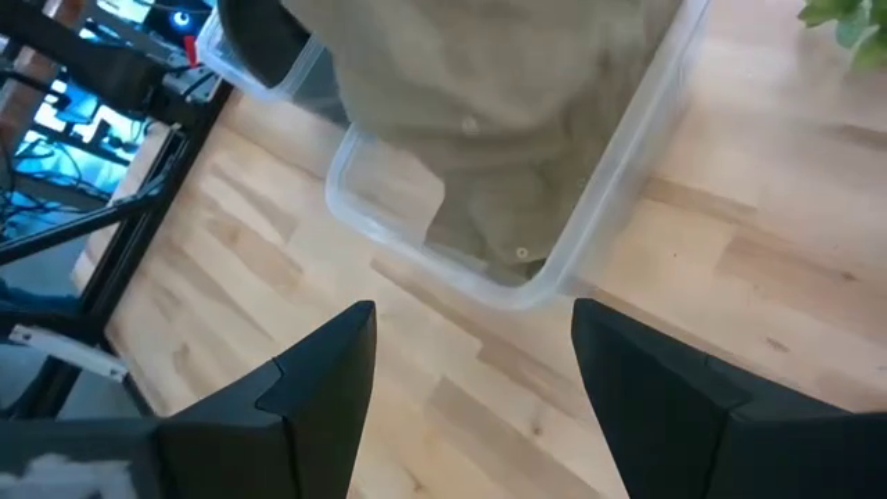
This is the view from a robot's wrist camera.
From the fingertips, the distance to the bin at column 415, row 208 comes to thirty-six centimetres.
